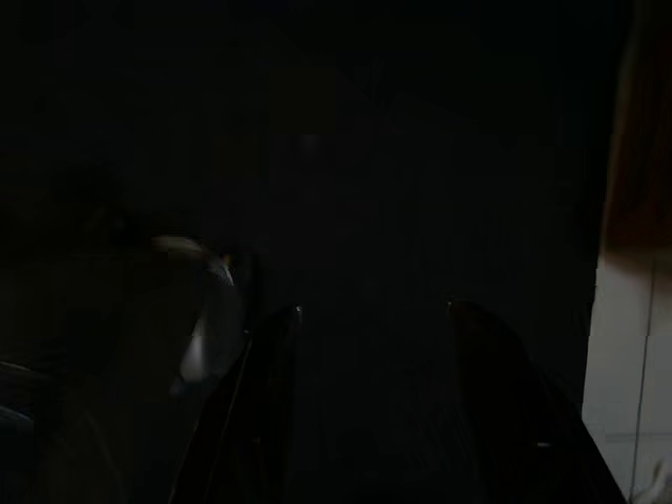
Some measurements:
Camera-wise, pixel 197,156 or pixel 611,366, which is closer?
Pixel 197,156
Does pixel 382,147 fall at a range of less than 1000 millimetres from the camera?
Yes
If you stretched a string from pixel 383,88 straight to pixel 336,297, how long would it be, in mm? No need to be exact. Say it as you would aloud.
Three hundred five millimetres
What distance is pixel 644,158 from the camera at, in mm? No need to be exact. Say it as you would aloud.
Six hundred twenty-two millimetres
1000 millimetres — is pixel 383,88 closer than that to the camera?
Yes
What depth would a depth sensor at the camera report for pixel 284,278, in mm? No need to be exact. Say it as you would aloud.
Six hundred three millimetres
